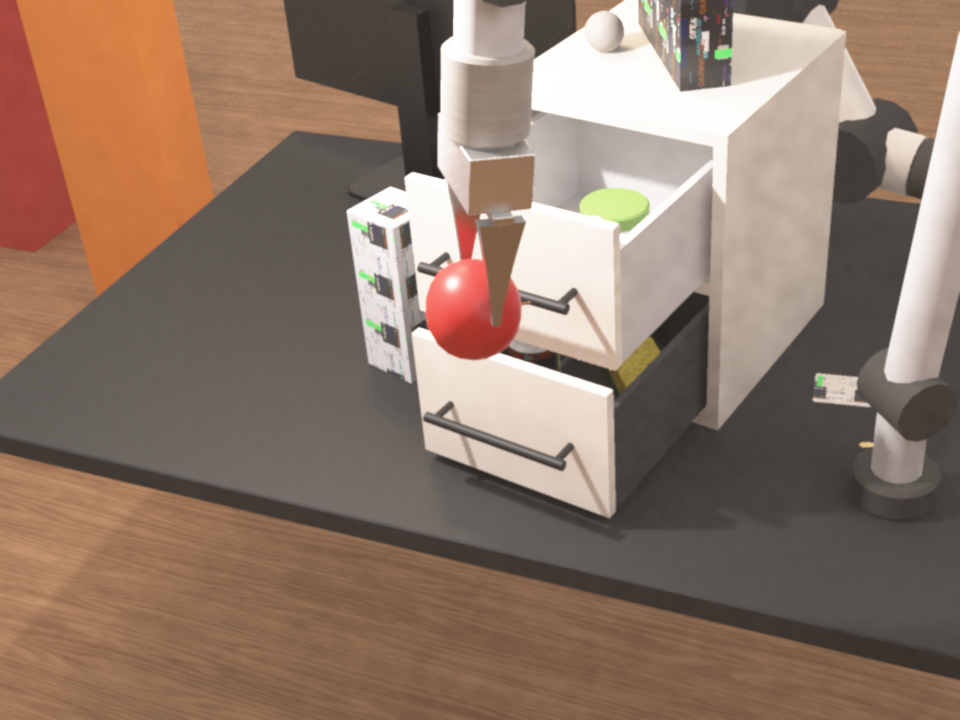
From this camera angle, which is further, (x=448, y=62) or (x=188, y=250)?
(x=188, y=250)

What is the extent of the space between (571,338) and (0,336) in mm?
2165

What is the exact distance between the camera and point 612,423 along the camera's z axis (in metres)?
1.275

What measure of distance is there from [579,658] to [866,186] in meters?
0.918

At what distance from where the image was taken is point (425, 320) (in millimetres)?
1554

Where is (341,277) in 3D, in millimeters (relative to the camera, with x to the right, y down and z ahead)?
(-184, -110, 1791)

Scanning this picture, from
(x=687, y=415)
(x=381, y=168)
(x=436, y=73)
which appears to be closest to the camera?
(x=687, y=415)

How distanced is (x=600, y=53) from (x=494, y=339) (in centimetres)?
54.0

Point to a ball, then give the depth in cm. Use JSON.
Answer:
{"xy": [604, 31], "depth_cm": 143.0}

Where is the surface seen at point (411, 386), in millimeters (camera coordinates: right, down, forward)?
(-80, 31, 1570)

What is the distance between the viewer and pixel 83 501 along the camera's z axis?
2555 mm

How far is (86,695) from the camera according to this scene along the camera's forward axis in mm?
2147

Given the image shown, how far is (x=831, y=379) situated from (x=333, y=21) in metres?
0.901

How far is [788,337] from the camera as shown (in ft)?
5.166

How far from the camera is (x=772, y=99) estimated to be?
4.376 feet

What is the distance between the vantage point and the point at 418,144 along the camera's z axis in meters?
1.912

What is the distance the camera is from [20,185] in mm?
3305

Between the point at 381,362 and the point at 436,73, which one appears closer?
the point at 381,362
